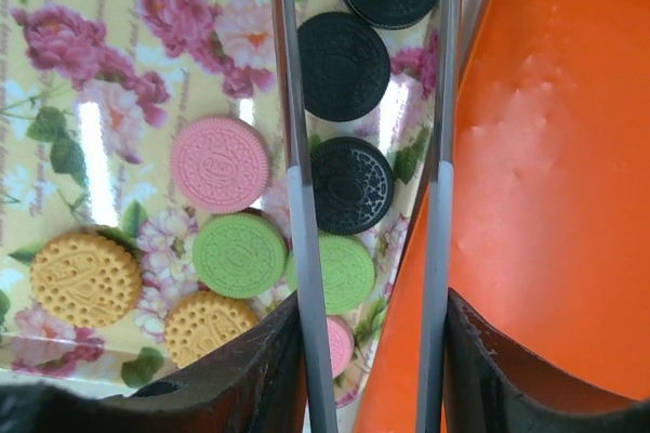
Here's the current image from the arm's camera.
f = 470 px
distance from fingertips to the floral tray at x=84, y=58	16.8 cm
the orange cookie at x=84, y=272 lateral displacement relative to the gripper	13.9 cm to the left
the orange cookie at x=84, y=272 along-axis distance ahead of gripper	4.6 cm
